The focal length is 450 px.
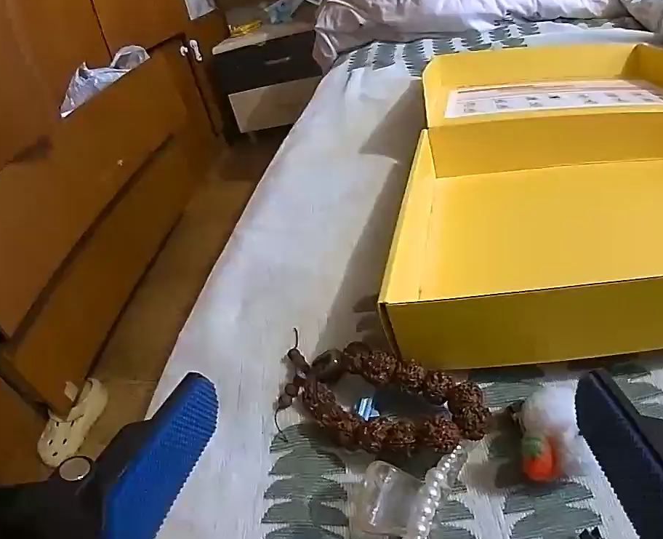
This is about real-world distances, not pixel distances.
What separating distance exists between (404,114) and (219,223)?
0.92 m

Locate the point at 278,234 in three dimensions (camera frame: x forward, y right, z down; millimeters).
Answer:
(430, -52, -33)

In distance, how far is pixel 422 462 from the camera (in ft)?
0.69

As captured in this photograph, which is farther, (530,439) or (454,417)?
(454,417)

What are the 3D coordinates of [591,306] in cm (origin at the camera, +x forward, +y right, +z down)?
(19.7, 12.9, 2.0)

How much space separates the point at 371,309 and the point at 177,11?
1487 mm

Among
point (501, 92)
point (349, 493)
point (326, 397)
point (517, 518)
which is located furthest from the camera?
point (501, 92)

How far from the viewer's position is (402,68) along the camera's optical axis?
2.356ft

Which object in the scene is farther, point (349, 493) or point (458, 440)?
point (349, 493)

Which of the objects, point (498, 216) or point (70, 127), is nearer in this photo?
point (498, 216)

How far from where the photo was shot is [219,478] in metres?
0.24

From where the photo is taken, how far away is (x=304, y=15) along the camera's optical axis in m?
1.29

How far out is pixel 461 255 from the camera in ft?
1.08

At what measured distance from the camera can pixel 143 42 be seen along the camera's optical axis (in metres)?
1.21

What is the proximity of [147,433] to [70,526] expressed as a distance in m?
0.03

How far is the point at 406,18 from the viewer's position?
847 mm

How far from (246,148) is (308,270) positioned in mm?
1493

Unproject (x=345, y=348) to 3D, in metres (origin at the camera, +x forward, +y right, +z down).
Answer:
(0.264, 0.008, 0.047)

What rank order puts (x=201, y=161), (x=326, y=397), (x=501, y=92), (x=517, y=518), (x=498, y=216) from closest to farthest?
1. (x=517, y=518)
2. (x=326, y=397)
3. (x=498, y=216)
4. (x=501, y=92)
5. (x=201, y=161)

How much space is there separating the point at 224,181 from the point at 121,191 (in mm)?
605

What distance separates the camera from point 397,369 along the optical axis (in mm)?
242

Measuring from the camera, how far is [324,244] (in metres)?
0.39

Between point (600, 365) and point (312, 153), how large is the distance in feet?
1.38
